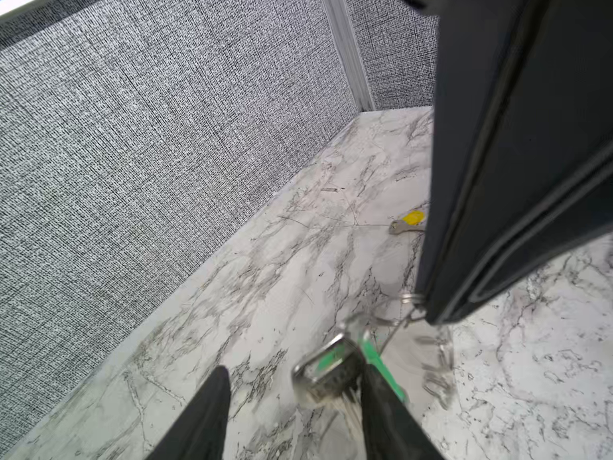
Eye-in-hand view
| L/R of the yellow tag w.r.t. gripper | Right. |
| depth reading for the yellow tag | 38.8 centimetres. |
